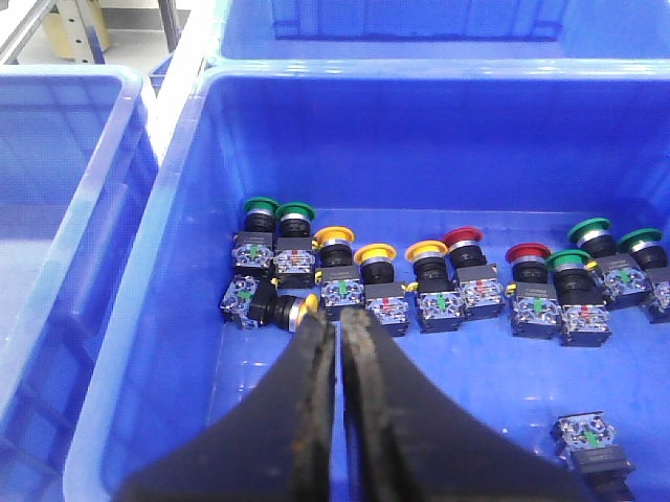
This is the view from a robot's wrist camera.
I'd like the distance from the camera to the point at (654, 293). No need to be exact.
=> 43cm.
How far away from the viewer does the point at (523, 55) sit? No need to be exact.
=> 70cm.
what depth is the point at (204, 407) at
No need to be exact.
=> 38cm.
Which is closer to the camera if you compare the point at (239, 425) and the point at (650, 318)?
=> The point at (239, 425).
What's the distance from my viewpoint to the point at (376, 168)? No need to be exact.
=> 48cm.
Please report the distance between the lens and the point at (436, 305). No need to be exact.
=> 43cm.
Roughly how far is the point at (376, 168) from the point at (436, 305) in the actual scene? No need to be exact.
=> 14cm.
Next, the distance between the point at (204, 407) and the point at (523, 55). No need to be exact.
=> 60cm.
